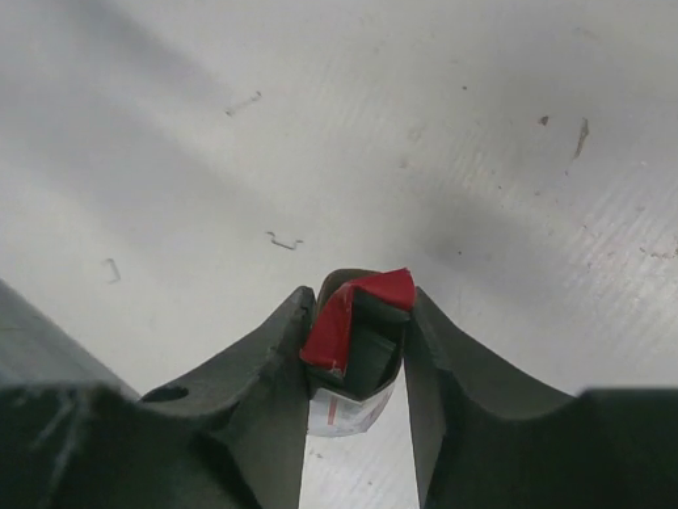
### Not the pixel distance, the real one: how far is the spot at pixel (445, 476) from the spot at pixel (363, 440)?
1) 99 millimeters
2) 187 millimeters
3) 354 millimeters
2) 187 millimeters

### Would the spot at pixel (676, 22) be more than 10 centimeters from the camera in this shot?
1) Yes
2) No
1) Yes

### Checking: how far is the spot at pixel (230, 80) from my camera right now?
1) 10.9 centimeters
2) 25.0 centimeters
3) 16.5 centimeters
2) 25.0 centimeters

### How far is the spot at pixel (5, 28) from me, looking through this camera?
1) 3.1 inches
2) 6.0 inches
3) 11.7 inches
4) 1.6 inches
3) 11.7 inches

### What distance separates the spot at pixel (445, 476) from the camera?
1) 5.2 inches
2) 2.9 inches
2) 2.9 inches

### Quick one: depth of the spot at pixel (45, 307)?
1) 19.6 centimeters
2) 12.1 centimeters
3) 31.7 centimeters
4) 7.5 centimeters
3) 31.7 centimeters

